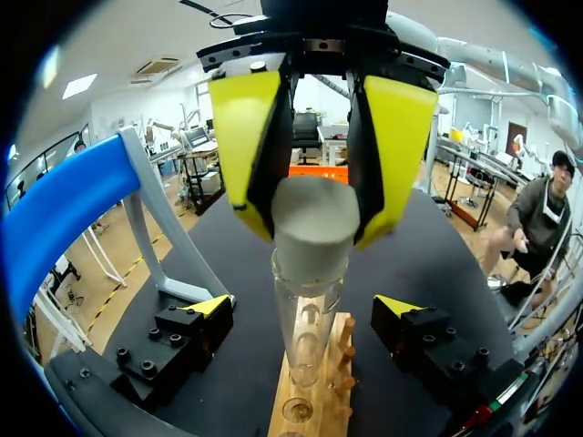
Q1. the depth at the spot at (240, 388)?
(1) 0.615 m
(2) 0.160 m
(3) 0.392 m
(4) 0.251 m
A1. (2)

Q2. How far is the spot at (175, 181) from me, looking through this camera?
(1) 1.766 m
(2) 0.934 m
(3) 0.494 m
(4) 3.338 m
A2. (4)

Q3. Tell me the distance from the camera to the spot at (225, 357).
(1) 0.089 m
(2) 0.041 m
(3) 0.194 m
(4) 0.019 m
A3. (3)

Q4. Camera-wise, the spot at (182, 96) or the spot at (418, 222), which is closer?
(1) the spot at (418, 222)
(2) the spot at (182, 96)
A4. (1)

